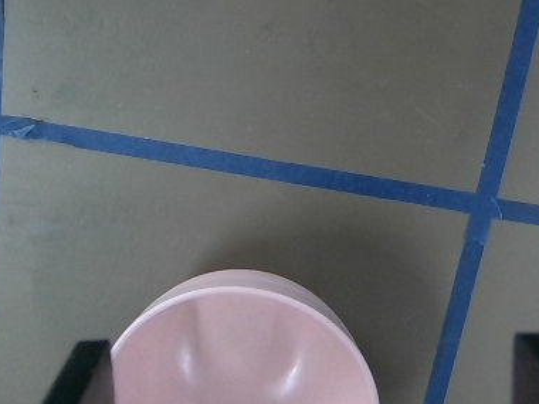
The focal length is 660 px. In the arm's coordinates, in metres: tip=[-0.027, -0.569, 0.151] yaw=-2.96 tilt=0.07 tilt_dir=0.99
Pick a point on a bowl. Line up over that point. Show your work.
Bowl: at (243, 369)
Where the gripper would land: (303, 188)
Gap right in the image ≈ -0.031 m
Gap up in the image ≈ -0.094 m
Image right, in the arm's axes = (cos(yaw), sin(yaw)) = (cos(-2.96), sin(-2.96)) = (-0.984, -0.181)
Image up, in the arm's axes = (-sin(yaw), cos(yaw)) = (0.181, -0.984)
Move = gap right * image right + gap up * image up = -0.031 * (-0.984, -0.181) + (-0.094) * (0.181, -0.984) = (0.013, 0.098) m
Goal = tip + move = (-0.027, -0.569) + (0.013, 0.098) = (-0.014, -0.471) m
Length of the move = sqrt(0.013^2 + 0.098^2) = 0.099 m
Lined up to begin with (within 0.02 m)? 0.099 >= 0.02, so no
